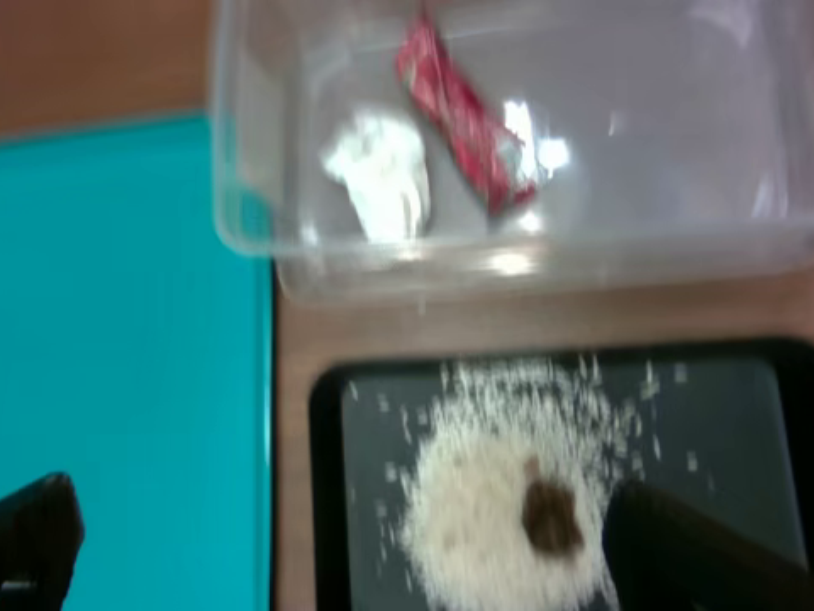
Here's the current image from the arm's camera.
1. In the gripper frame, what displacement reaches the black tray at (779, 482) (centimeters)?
right 23.6 cm, down 13.9 cm, forward 15.7 cm
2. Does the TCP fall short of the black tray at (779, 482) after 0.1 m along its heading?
yes
